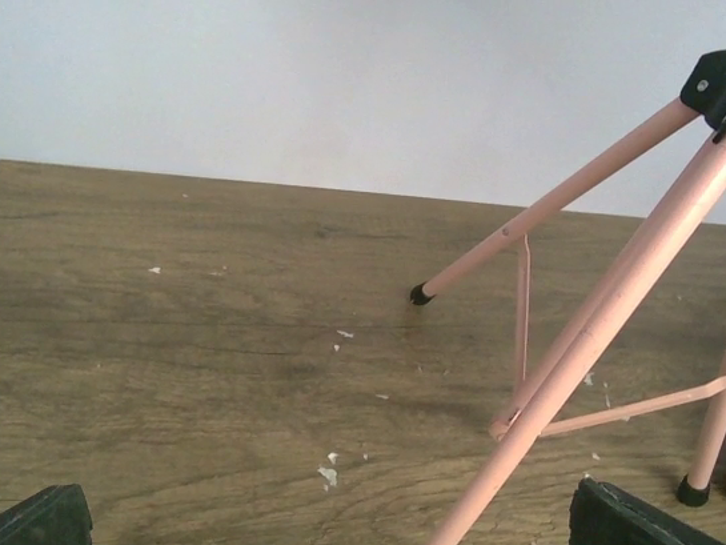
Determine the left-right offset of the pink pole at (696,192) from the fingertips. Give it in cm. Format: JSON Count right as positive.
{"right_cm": 14.8}
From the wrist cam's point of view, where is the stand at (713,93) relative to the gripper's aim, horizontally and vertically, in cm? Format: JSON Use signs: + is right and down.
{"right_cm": 15.8, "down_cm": -6.8}
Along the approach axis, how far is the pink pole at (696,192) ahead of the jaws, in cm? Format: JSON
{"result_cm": 13.9}
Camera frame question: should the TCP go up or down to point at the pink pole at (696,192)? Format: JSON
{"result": "up"}
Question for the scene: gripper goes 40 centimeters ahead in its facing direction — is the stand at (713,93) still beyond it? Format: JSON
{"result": false}
